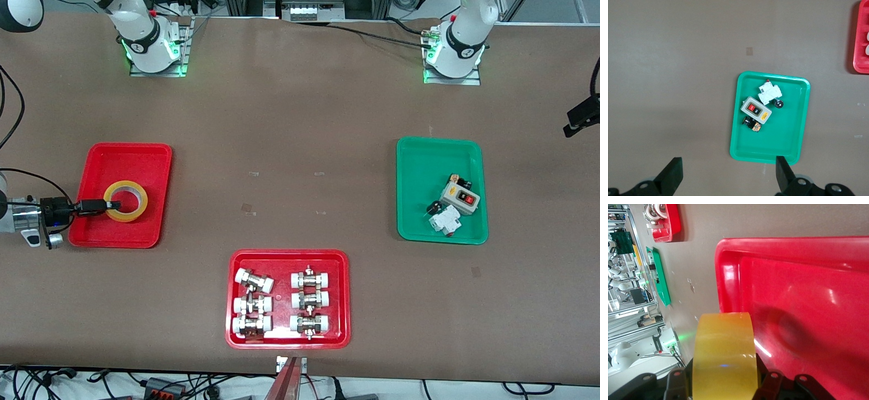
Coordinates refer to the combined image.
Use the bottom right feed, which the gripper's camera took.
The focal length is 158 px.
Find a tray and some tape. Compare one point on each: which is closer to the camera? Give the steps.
Tray: pixel (804, 306), depth ≈ 15.4 cm
Tape: pixel (724, 359), depth ≈ 12.3 cm
Depths: 12.3 < 15.4
Closer: tape
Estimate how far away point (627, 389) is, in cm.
9.8
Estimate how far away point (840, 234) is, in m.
0.112
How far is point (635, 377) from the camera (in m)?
0.108
